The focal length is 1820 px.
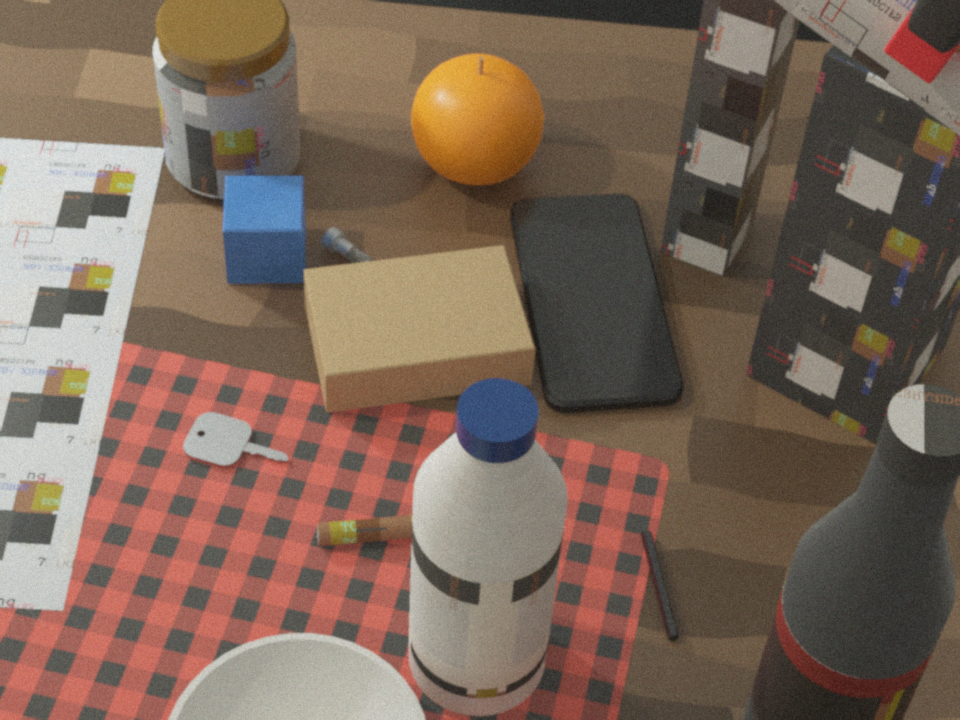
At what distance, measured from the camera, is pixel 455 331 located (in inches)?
34.82

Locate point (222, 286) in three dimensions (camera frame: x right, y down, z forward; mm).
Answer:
(-132, -38, 936)

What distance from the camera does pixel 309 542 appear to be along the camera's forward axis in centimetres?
83.6

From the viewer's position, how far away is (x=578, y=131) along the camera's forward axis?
102.3 centimetres

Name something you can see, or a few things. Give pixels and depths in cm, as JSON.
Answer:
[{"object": "box", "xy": [416, 327], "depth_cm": 88.5}, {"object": "battery", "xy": [364, 530], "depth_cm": 83.0}]

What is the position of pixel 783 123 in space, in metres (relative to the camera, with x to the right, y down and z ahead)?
(0.172, -0.134, 1.035)

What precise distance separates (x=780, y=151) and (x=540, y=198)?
14.6cm

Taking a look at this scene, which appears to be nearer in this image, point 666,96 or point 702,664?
point 702,664

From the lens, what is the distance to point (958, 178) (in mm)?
753

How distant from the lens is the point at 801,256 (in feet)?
2.742

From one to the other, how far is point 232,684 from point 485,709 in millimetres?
108

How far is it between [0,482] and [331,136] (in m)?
0.281

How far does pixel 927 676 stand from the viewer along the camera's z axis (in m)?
0.806

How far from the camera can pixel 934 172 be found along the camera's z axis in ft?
2.489

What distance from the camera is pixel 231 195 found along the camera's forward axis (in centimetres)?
92.2

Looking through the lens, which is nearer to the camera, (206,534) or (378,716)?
(378,716)

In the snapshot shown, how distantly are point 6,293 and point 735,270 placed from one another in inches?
14.81

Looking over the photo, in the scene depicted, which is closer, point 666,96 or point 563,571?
point 563,571
